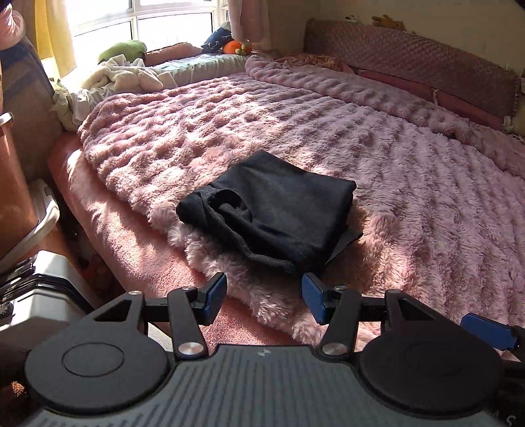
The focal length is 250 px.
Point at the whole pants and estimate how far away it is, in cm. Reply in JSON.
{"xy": [272, 213], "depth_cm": 35.5}
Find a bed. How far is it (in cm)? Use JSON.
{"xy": [108, 210], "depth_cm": 41.7}
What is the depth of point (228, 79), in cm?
122.9
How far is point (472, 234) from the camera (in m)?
0.31
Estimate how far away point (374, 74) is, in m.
1.63
